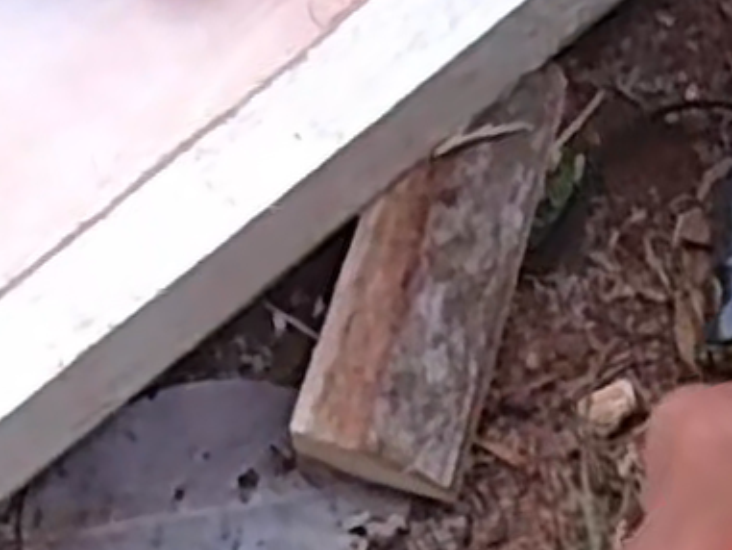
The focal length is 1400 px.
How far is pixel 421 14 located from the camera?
17.82 inches

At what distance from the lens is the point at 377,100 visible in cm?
44.4

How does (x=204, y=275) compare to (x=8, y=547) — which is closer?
(x=204, y=275)

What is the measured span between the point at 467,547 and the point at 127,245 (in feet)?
0.521

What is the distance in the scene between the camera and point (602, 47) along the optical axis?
548 mm

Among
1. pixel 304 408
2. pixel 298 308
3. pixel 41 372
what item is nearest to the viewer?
pixel 41 372

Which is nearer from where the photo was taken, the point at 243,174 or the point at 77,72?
the point at 243,174

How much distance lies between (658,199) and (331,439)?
161 mm

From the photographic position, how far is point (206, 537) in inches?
18.97

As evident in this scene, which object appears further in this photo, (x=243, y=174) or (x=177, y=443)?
(x=177, y=443)

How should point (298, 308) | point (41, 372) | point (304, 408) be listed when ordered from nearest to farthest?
point (41, 372) < point (304, 408) < point (298, 308)

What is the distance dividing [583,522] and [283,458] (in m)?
0.106

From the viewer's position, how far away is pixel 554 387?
0.501 metres

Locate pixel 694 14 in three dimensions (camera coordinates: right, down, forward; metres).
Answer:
(0.132, -0.104, 0.557)

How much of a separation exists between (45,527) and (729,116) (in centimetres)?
29.6

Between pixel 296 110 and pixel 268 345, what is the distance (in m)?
0.105

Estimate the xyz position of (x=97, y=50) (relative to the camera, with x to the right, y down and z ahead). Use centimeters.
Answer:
(-10.2, -8.5, 52.6)

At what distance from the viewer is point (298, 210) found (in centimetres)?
44.5

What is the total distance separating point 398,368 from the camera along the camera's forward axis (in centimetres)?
47.3

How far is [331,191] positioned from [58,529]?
0.490 ft

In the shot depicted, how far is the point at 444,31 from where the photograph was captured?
451 millimetres

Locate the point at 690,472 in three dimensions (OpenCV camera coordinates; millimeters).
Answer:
(59, 36, 257)

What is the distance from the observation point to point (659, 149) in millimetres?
533
